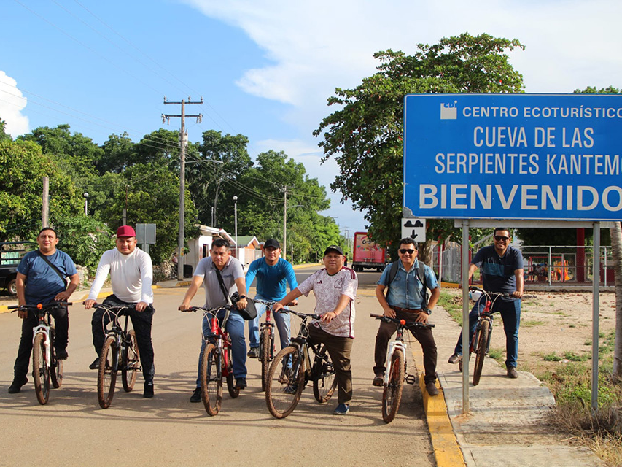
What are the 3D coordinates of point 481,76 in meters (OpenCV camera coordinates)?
(7.65, -7.02, 27.57)

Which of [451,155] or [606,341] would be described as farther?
[606,341]

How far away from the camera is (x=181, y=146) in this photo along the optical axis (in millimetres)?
36061

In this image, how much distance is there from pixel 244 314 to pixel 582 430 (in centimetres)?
346

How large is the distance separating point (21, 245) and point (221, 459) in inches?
751

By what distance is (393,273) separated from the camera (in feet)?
21.3

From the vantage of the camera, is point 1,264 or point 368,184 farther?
point 368,184

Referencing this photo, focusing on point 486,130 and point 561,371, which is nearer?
point 486,130

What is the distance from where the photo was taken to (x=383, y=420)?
601cm

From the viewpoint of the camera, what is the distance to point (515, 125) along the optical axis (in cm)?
611

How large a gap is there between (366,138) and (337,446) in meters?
23.1

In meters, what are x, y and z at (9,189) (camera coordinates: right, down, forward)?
(-11.43, -1.67, 23.63)

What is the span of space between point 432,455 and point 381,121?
73.7 feet

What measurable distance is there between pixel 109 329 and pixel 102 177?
68.7 meters

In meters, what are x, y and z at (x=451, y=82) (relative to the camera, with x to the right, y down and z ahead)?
(6.22, -6.72, 27.34)

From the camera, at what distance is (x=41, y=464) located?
4.71 m

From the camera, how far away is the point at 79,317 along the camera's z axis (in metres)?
15.6

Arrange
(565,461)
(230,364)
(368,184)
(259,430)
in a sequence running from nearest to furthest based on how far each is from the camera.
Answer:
(565,461)
(259,430)
(230,364)
(368,184)

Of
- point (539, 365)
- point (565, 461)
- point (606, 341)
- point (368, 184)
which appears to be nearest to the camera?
point (565, 461)

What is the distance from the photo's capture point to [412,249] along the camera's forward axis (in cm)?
636

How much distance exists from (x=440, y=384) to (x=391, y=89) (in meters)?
21.3

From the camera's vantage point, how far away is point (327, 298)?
6228 millimetres

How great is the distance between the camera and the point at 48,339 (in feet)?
22.3
